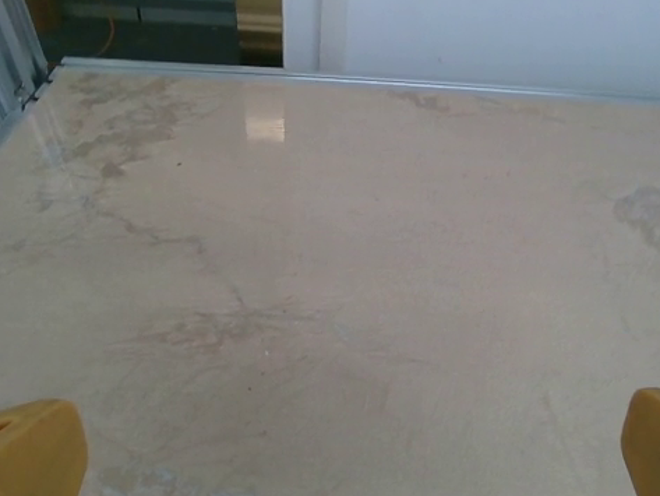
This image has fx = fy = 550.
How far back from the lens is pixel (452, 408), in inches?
~10.8 in

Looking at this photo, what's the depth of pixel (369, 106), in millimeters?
~455 mm

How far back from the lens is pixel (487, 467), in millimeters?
~255 mm

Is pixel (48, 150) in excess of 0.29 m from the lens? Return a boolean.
True

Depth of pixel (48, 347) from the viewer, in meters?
~0.291 m

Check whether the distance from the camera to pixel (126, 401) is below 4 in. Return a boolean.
False

